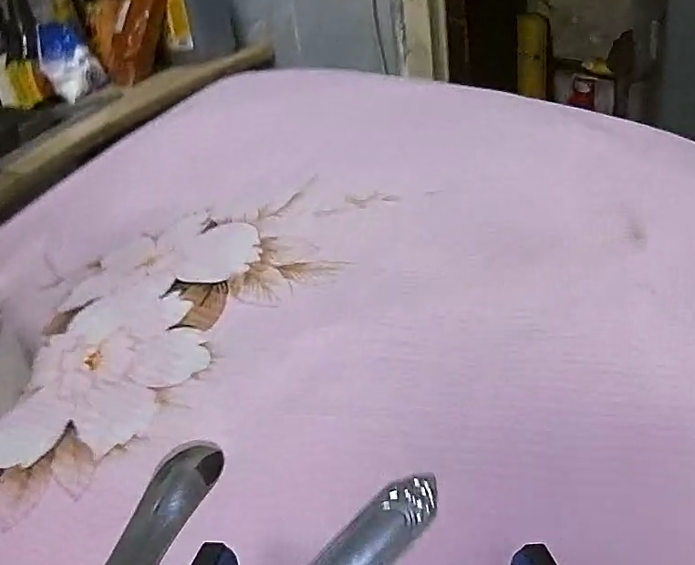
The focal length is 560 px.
From the viewpoint of this photo, the flat steel knife seen at (154, 539) is 14.2 centimetres away.
Measured from the camera, the pink floral cloth seen at (464, 311) is 20.4 centimetres away.
Going straight from the spot at (438, 88) to the flat steel knife seen at (154, 539) covers 39.8 centimetres.
The distance from the camera to the spot at (152, 561) is 13.6 centimetres.
Given the spot at (438, 88) and the spot at (534, 212), the farther one from the lens is the spot at (438, 88).
The camera is separated from the spot at (394, 479) by 14.6 centimetres.
The z-distance from the camera to the spot at (300, 458) is 16.0 centimetres.
The range from the camera to the spot at (162, 125) is 46.7 centimetres.
